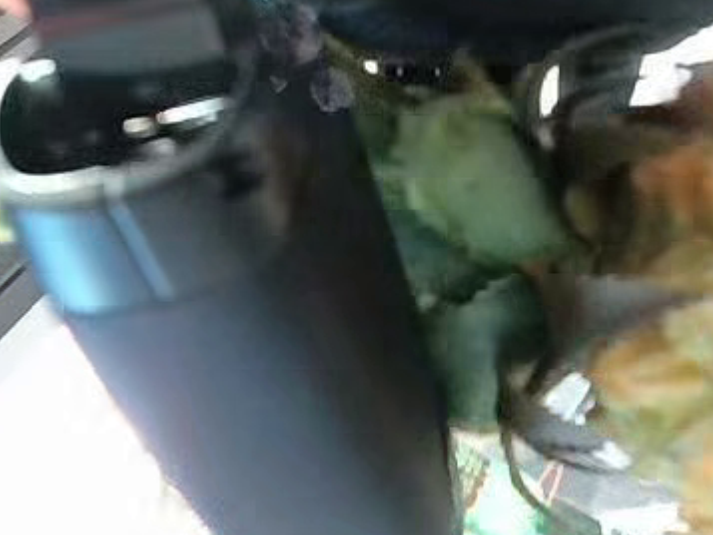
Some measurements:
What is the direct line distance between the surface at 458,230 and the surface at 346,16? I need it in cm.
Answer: 3.2 cm
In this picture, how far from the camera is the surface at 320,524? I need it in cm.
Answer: 8.0 cm
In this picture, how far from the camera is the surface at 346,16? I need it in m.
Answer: 0.060 m
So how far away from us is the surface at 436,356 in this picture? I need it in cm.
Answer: 7.9 cm
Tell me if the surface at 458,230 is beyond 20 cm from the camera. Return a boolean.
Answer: false
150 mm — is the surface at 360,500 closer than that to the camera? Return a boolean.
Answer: true
